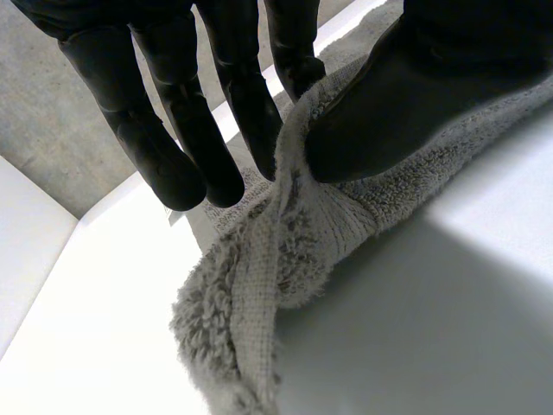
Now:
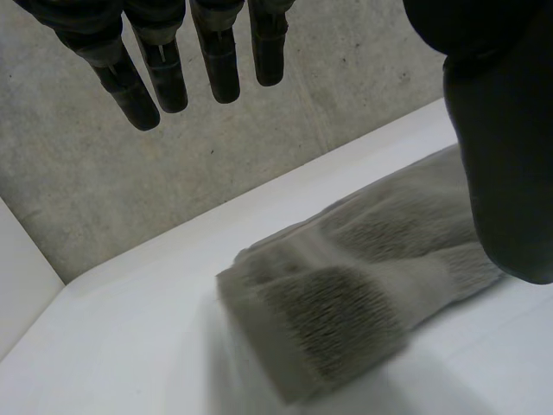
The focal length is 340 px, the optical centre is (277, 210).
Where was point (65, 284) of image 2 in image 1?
[78, 219]
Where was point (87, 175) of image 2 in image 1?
[68, 115]
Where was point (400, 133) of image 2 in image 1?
[358, 12]
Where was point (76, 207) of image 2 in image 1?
[67, 148]
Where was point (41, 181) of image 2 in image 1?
[26, 129]
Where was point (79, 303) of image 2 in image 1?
[96, 225]
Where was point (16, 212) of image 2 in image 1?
[13, 162]
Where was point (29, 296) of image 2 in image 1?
[51, 231]
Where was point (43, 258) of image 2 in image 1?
[52, 199]
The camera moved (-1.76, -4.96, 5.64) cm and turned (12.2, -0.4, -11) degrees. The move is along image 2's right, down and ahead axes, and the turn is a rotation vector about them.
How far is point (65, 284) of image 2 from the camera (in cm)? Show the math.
In image 1: (78, 219)
Lens distortion: small
With the camera's turn undone = (78, 219) rotated by (-12.2, 0.4, 11) degrees = (73, 253)
Parallax in y = 253 - 284 = -31 px
Pixels from centre = 253 - 210 = 43 px
Depth = (focal length * move down - pixels from centre * move ahead) / parallax = (340 * (-4.96) - 43 * 5.64) / (-31) = (-1686.4 - 242.52) / (-31) = -1928.92 / (-31) = 62.2 cm
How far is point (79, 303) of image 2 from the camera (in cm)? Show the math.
In image 1: (96, 225)
Lens distortion: small
With the camera's turn undone = (96, 225) rotated by (-12.2, 0.4, 11) degrees = (89, 263)
Parallax in y = 263 - 303 = -40 px
Pixels from centre = 263 - 210 = 53 px
Depth = (focal length * move down - pixels from centre * move ahead) / parallax = (340 * (-4.96) - 53 * 5.64) / (-40) = (-1686.4 - 298.92) / (-40) = -1985.32 / (-40) = 49.6 cm
